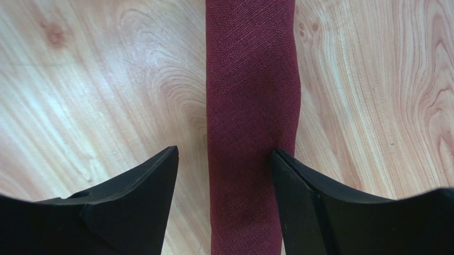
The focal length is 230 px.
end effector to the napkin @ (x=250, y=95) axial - 2.1 centimeters.
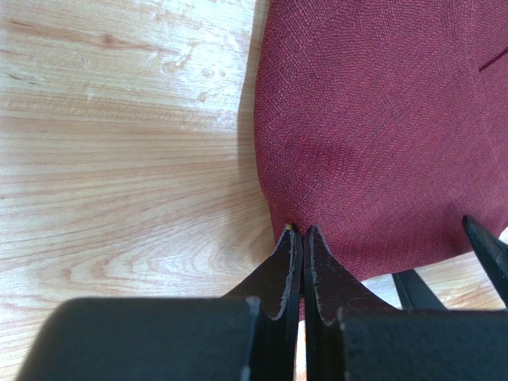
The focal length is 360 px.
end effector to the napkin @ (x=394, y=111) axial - 5.4 centimeters.
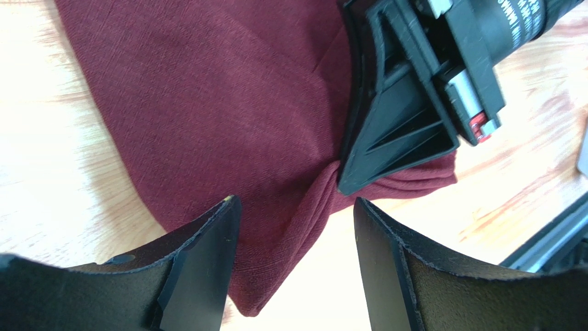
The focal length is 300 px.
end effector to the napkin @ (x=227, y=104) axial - 6.3 centimeters.
